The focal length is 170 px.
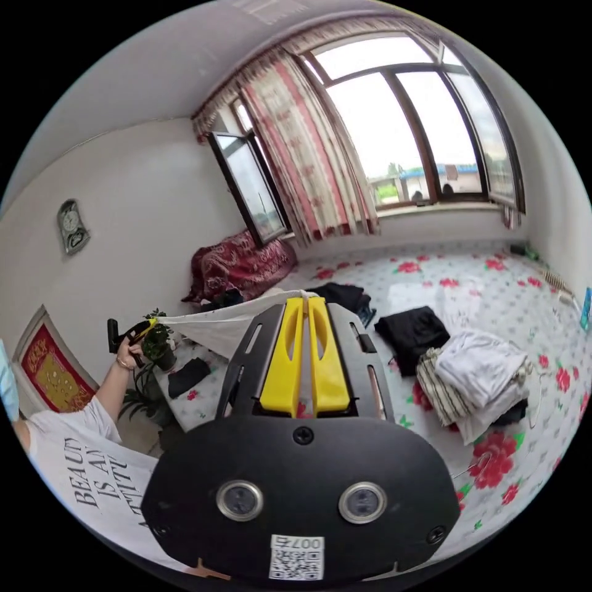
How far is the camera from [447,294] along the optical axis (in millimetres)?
838

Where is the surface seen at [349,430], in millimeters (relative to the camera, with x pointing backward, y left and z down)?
(-45, -17, 41)

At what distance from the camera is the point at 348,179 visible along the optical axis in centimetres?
133.9

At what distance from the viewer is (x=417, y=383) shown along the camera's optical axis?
1.857ft

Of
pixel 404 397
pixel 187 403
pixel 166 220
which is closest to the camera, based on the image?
pixel 404 397

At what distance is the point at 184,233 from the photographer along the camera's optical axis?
1.54m

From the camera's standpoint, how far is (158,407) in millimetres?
1196

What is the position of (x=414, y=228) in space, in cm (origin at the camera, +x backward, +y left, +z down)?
(-136.7, -113.4, -71.8)

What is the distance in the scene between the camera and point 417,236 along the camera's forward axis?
54.96 inches

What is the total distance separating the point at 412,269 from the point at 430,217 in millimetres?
630

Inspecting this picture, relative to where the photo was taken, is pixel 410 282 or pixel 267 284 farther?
pixel 267 284

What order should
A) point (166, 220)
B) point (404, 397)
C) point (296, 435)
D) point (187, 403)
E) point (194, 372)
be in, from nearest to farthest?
point (296, 435) → point (404, 397) → point (187, 403) → point (194, 372) → point (166, 220)

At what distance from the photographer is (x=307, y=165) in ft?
4.64

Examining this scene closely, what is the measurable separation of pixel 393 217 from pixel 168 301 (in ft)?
7.87

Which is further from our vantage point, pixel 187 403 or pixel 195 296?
pixel 195 296

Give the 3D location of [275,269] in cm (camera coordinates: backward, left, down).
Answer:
(-185.6, 23.5, -36.3)

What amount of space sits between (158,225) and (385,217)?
2255mm

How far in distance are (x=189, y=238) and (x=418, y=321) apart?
2131mm

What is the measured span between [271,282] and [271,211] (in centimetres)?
90.9

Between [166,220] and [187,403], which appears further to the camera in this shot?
[166,220]

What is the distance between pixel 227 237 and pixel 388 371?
2.11 m

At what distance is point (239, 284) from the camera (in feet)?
5.19

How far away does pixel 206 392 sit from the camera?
36.04 inches
